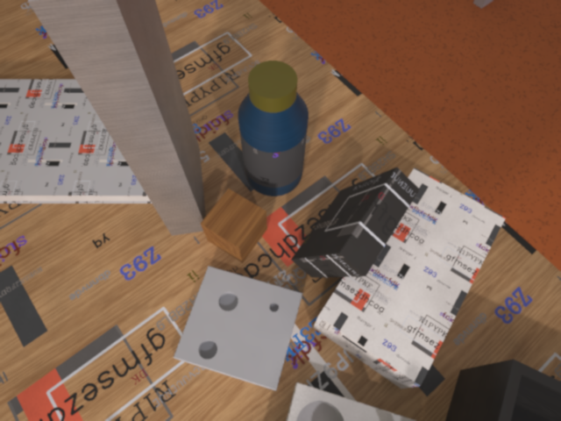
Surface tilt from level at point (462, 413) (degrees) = 90
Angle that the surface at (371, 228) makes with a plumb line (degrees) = 64
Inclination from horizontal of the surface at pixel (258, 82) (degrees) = 0
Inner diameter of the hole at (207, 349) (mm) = 13
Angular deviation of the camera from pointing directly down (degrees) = 25
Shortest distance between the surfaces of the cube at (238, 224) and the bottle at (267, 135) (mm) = 23
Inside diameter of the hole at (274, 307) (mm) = 7
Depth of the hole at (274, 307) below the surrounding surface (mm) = 5
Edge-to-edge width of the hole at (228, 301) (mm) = 14
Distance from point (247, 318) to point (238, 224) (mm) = 65
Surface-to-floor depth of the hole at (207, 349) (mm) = 7
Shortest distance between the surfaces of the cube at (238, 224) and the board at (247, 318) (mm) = 12
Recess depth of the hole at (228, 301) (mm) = 6
